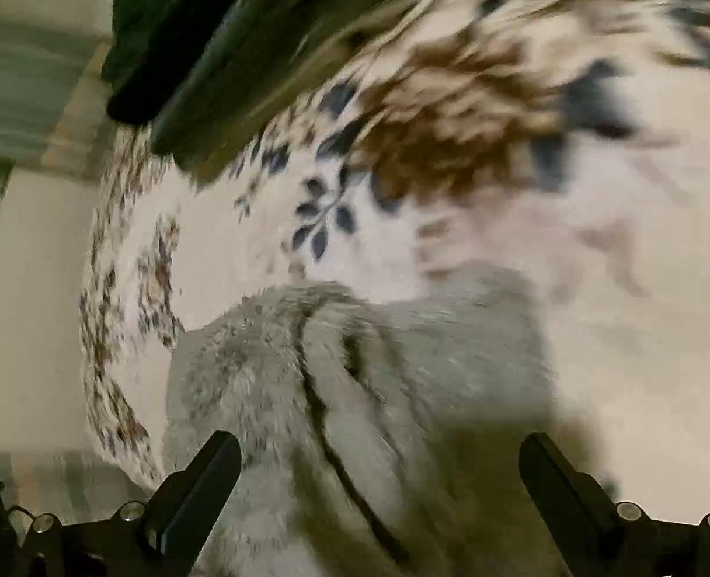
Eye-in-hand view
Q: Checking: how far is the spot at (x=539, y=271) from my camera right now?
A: 16.2 centimetres
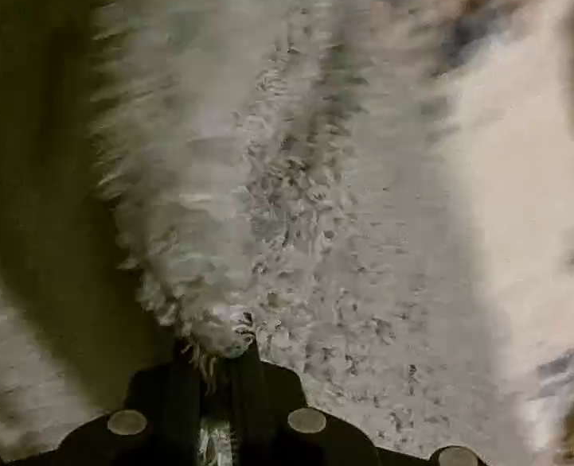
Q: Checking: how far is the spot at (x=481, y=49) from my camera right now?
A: 27.3 centimetres
